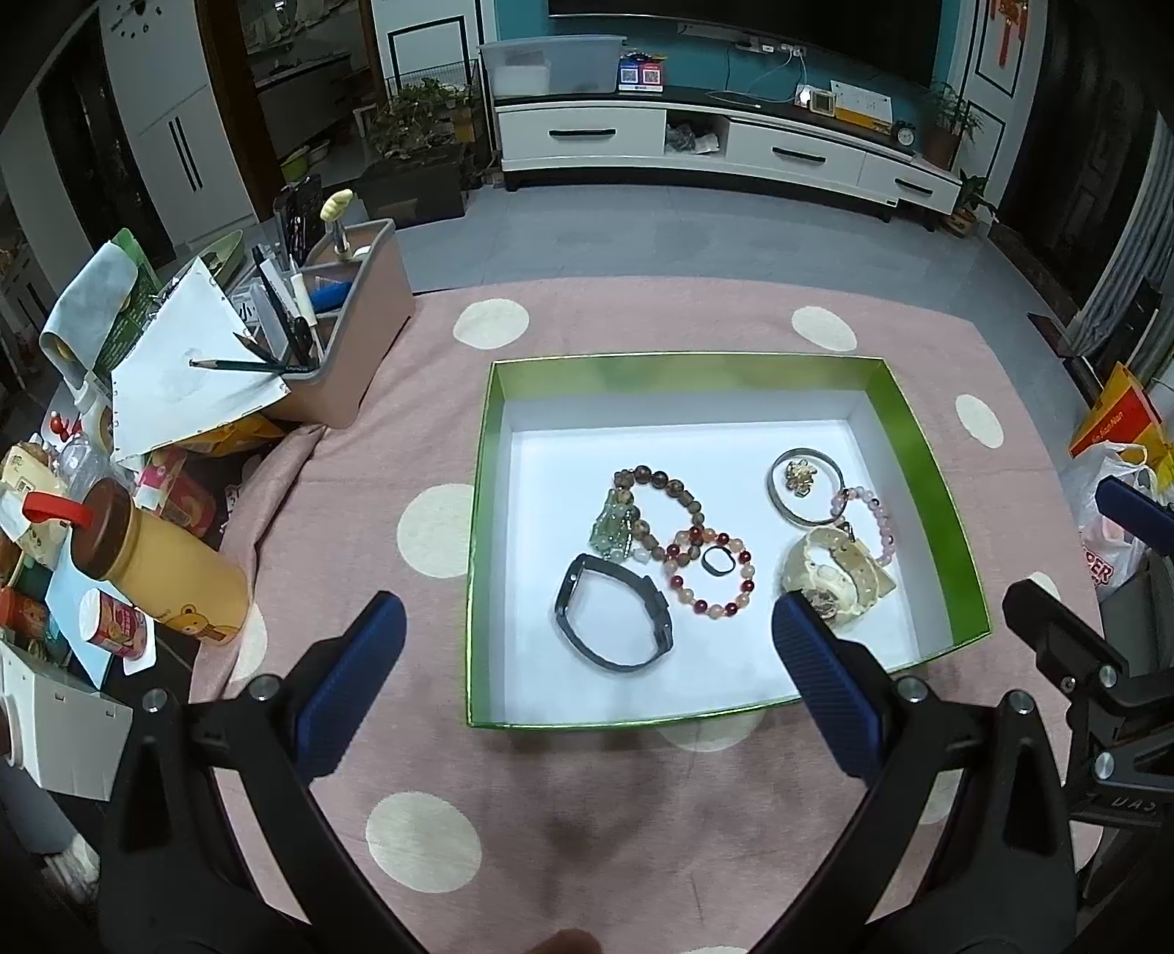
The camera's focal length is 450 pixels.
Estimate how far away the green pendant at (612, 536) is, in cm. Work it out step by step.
Actual size ≈ 3.6 cm
Endpoints: (603, 557), (627, 504)
Apparent size = √((627 - 603)² + (557 - 504)²) = 58 px
Depth = focal length · actual size / apparent size = 450 · 3.6 / 58 = 27.9 cm
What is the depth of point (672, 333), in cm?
38.9
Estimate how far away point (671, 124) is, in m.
1.356
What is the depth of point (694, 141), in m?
1.384
